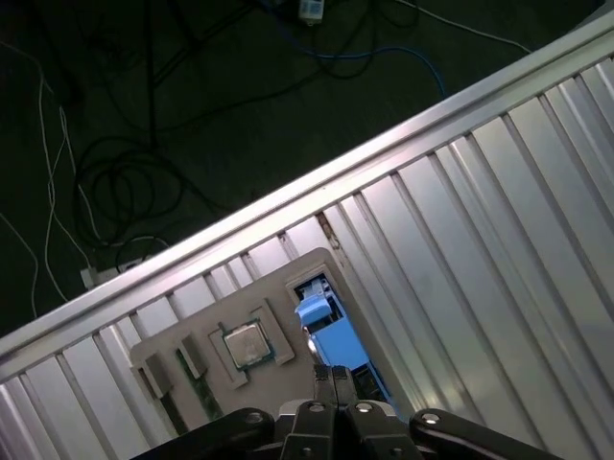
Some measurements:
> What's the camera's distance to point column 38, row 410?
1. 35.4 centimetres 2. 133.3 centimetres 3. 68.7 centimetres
1.
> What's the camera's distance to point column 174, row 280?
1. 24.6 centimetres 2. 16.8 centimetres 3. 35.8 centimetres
3.
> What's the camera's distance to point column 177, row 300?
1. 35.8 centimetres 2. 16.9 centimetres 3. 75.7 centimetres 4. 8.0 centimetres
1.
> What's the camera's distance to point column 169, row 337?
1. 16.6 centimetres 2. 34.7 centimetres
2.
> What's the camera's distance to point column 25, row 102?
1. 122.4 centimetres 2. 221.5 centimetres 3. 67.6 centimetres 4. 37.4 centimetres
1.
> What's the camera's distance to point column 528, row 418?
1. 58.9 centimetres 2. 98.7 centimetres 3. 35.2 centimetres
3.
